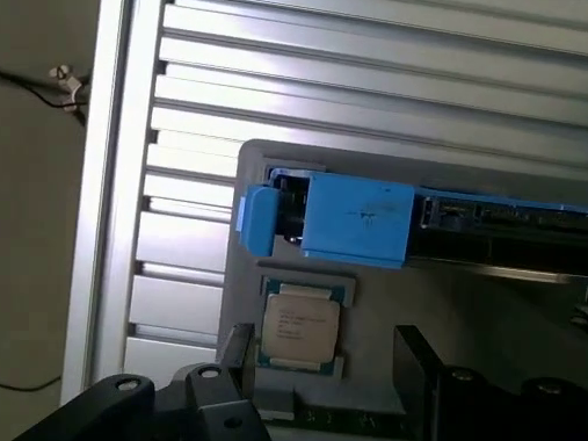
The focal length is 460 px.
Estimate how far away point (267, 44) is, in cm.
25.9
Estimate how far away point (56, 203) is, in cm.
107.7
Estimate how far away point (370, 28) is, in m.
0.26
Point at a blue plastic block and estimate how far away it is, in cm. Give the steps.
Location: (356, 217)
Edges: (305, 213), (408, 227)
Apparent size = sqrt((408 - 305)^2 + (227 - 213)^2) = 104 px
Real size: about 2.5 cm
Depth = focal length * real size / apparent size = 460 * 2.5 / 104 = 11.1 cm
